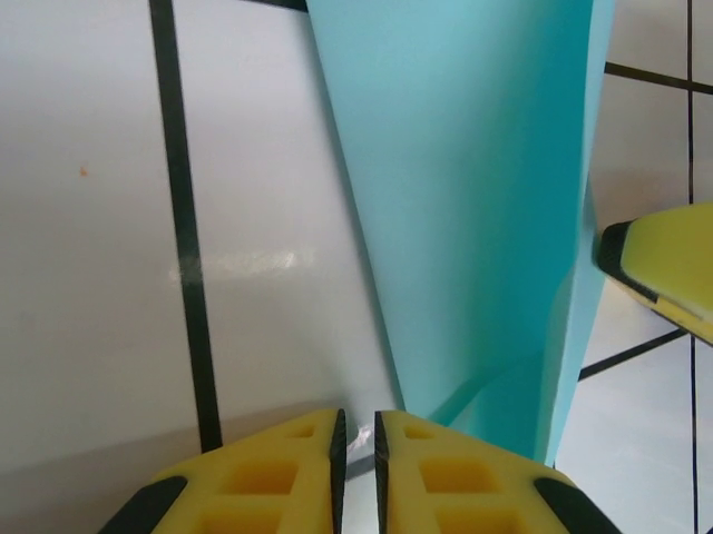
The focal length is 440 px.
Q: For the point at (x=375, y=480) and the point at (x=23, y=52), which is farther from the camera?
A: The point at (x=375, y=480).
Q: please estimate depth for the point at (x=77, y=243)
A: 70mm.
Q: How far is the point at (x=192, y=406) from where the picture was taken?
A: 80mm.
